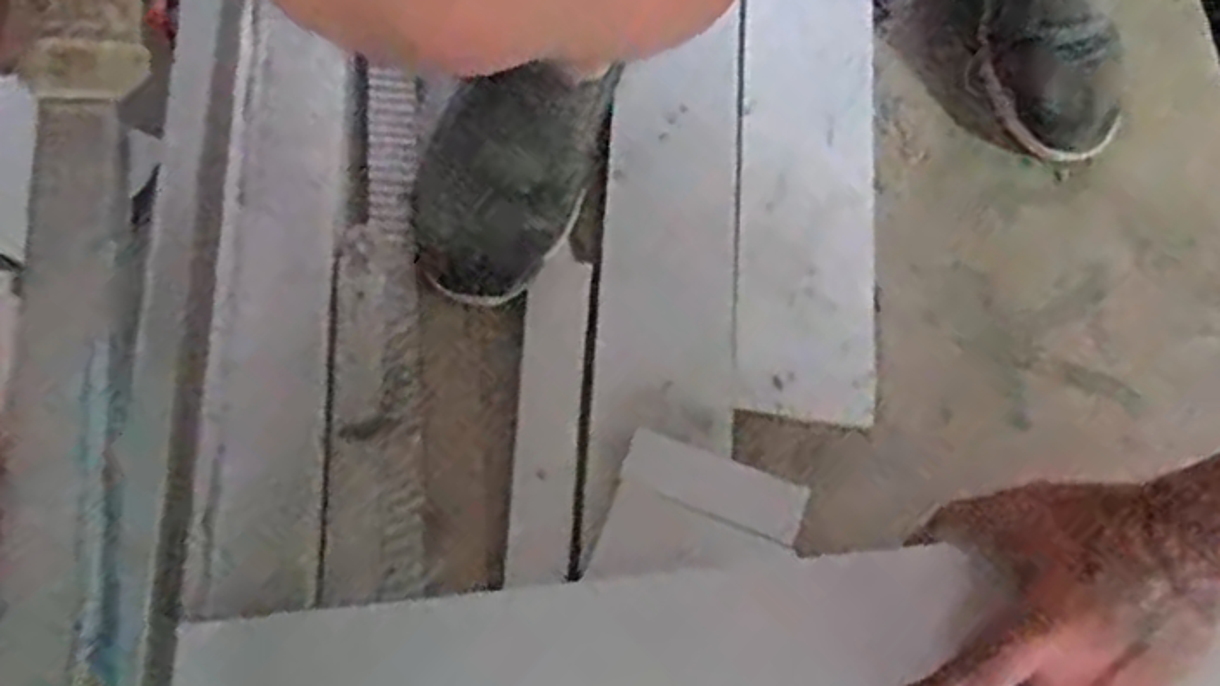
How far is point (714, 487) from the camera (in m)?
0.58
